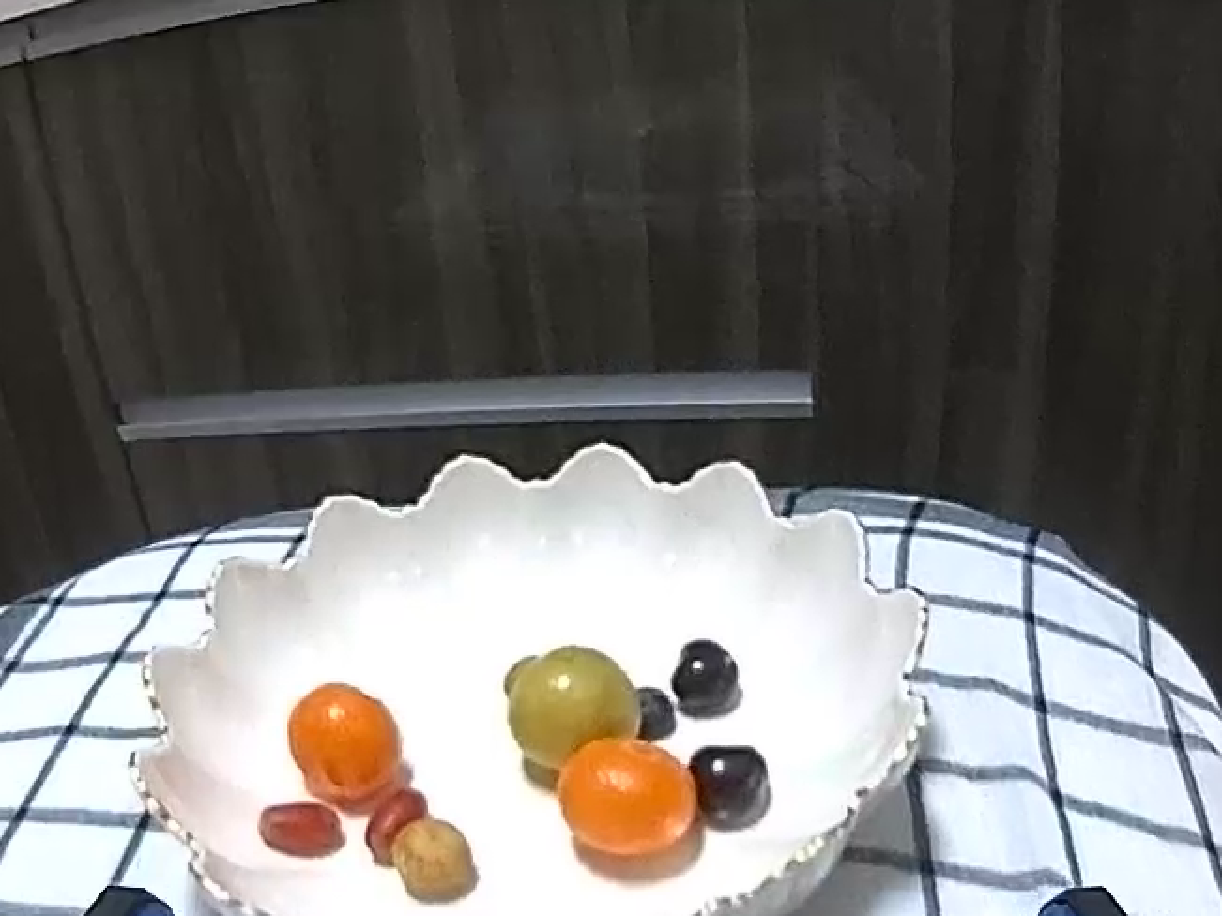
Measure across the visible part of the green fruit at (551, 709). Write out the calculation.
Actual span: about 4.5 cm
Endpoints: (511, 729), (625, 675)
Apparent span = sqrt((625 - 511)^2 + (729 - 675)^2) = 126 px
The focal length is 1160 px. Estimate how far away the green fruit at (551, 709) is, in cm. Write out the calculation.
Depth = focal length * actual span / apparent span = 1160 * 4.5 / 126 = 41.4 cm
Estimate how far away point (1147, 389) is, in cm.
81.3
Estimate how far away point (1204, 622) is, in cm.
91.9
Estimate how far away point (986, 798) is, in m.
0.402
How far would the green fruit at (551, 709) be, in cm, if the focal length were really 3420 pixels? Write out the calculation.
Depth = focal length * actual span / apparent span = 3420 * 4.5 / 126 = 122.1 cm
